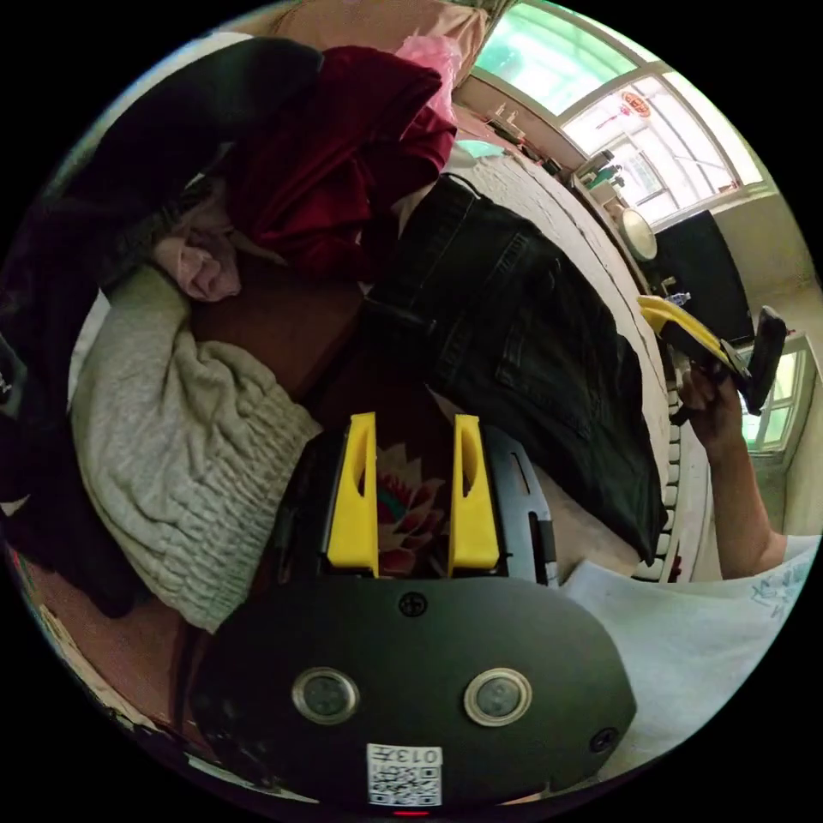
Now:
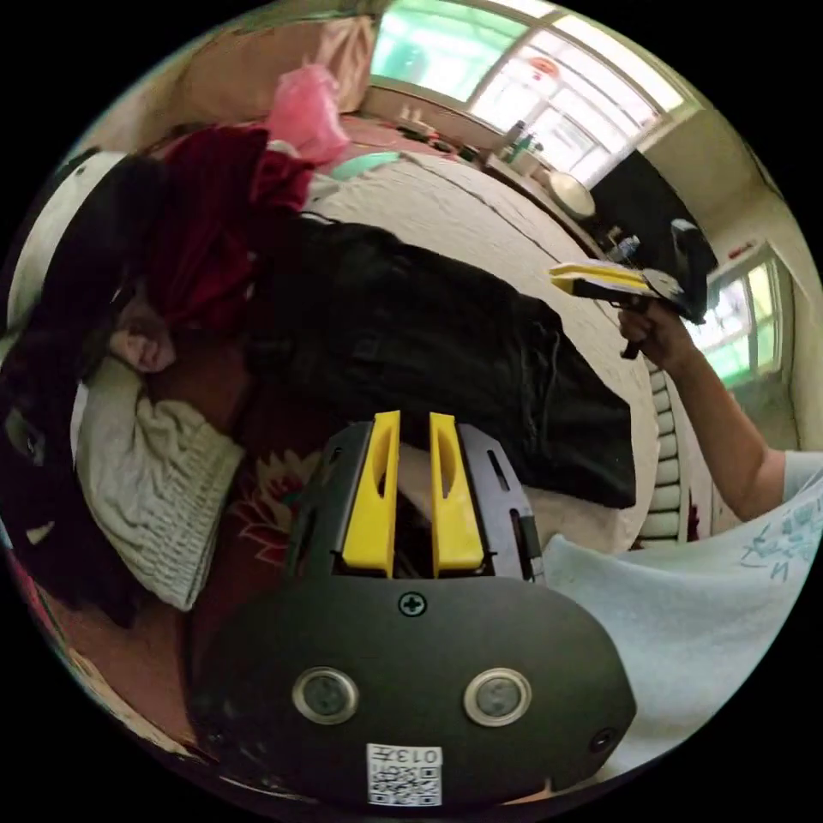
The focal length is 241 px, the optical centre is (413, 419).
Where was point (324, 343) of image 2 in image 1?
[469, 329]
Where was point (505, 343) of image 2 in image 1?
[602, 377]
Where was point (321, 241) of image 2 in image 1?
[475, 214]
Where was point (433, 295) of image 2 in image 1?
[567, 313]
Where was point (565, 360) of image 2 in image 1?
[632, 403]
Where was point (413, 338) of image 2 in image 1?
[549, 353]
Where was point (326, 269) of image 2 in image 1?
[480, 245]
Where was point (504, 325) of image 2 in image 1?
[604, 359]
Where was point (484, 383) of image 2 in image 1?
[587, 414]
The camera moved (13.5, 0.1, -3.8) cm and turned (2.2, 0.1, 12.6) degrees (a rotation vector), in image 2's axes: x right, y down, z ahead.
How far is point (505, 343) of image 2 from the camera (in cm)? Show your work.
In image 1: (602, 377)
Lens distortion: too large to triangulate
Estimated depth ≈ 35.6 cm
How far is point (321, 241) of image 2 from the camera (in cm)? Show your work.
In image 1: (475, 214)
Lens distortion: too large to triangulate
Estimated depth ≈ 24.5 cm
